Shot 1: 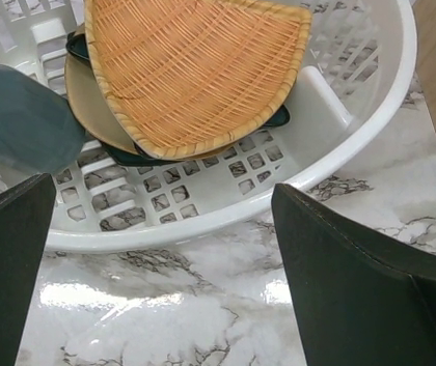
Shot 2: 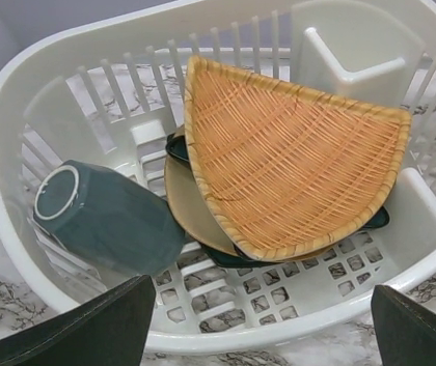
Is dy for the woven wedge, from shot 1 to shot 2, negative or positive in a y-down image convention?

positive

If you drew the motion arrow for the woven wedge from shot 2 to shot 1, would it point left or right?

left

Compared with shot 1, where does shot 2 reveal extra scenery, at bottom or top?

top

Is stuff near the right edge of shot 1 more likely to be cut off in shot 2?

yes

